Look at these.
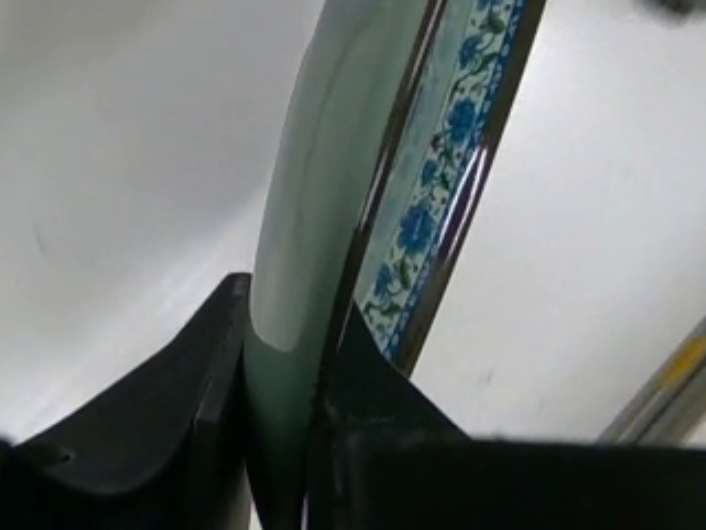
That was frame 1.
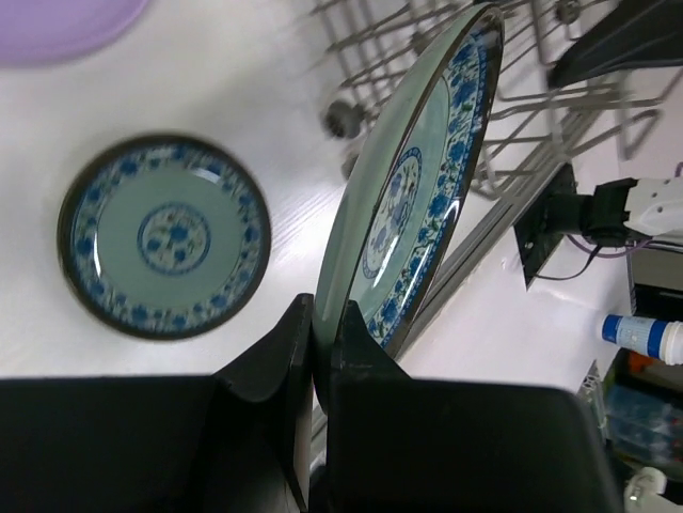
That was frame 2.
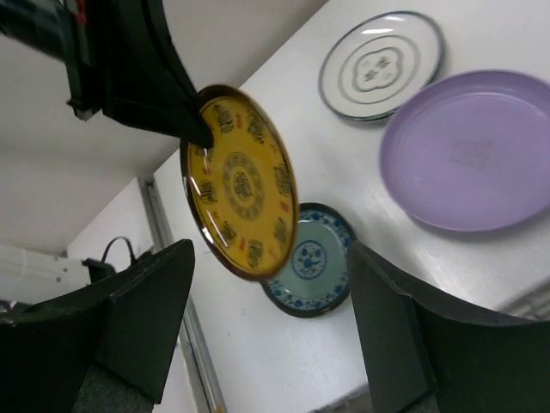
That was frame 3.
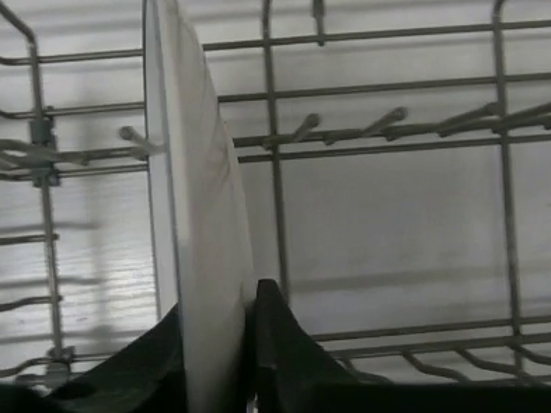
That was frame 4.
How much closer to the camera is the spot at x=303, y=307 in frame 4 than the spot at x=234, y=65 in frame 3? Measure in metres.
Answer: 0.368
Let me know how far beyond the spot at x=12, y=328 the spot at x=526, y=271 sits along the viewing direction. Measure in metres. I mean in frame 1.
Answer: 0.106
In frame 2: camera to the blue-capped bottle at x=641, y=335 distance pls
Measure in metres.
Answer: 0.851
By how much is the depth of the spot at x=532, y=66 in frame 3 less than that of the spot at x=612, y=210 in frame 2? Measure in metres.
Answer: 0.178
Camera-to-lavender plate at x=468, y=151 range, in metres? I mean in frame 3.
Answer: 0.390
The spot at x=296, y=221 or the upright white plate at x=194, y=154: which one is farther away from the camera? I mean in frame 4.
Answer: spot at x=296, y=221
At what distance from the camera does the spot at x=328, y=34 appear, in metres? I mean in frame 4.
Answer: 0.297
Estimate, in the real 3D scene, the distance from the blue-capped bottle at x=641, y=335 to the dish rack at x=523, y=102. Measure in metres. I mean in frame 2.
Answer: 0.581
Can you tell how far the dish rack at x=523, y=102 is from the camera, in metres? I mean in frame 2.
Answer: 0.594
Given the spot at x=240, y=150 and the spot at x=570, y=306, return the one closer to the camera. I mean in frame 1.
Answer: spot at x=240, y=150
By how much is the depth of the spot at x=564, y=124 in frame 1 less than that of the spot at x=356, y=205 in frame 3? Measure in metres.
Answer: 0.065
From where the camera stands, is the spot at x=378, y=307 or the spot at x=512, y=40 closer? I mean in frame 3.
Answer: spot at x=378, y=307
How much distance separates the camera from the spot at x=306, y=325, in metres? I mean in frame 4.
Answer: 0.292
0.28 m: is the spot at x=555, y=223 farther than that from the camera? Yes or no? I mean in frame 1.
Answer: yes
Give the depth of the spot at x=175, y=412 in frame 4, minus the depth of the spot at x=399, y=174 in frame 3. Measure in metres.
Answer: -0.342
